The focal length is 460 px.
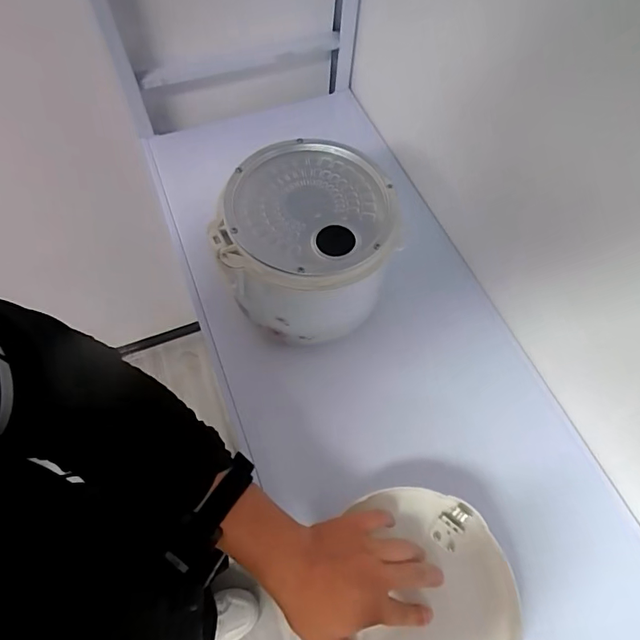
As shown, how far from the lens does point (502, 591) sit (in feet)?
1.606

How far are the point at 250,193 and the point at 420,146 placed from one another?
2.145 feet

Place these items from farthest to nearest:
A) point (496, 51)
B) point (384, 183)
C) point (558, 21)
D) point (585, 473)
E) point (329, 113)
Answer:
1. point (329, 113)
2. point (496, 51)
3. point (558, 21)
4. point (585, 473)
5. point (384, 183)

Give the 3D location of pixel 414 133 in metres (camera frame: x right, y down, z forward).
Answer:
(0.212, -0.422, 0.998)

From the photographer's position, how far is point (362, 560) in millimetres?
440

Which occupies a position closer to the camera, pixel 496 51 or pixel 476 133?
pixel 496 51

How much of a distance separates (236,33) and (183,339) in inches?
46.19

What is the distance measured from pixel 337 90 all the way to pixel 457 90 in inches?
10.05

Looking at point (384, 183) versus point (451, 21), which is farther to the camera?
point (451, 21)

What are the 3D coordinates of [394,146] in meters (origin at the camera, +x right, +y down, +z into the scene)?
(0.172, -0.402, 1.026)

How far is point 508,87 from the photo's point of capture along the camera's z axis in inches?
34.97

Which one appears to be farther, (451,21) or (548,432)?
(451,21)

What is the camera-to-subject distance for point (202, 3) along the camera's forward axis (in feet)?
2.195

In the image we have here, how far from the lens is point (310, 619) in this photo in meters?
0.400

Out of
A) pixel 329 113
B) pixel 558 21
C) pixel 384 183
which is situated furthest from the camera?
pixel 329 113

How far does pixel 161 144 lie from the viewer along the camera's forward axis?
851 mm

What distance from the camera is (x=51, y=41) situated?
0.731 m

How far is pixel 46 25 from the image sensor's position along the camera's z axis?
70.4 cm

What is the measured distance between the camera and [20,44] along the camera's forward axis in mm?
740

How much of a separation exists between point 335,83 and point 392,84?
11.3 centimetres

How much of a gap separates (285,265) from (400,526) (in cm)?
30.9

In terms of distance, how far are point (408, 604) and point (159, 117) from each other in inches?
36.02

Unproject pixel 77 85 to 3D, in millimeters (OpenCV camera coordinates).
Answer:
(-436, -423, 788)
